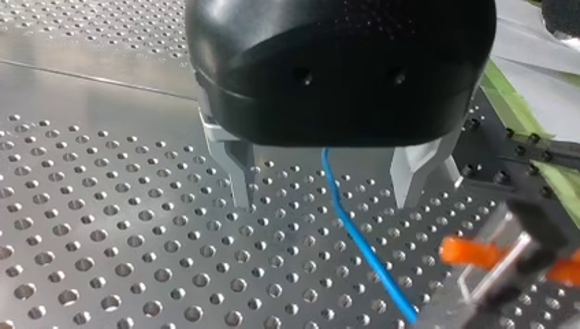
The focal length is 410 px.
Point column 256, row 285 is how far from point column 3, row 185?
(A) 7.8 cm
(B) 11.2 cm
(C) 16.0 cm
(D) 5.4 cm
C
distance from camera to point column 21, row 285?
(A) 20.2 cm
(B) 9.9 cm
A
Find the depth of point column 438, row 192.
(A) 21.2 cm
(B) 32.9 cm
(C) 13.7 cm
B
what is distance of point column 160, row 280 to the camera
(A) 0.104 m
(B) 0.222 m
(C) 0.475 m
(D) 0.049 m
B
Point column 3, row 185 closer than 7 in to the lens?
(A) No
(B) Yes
A
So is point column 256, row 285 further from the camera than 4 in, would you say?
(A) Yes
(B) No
A
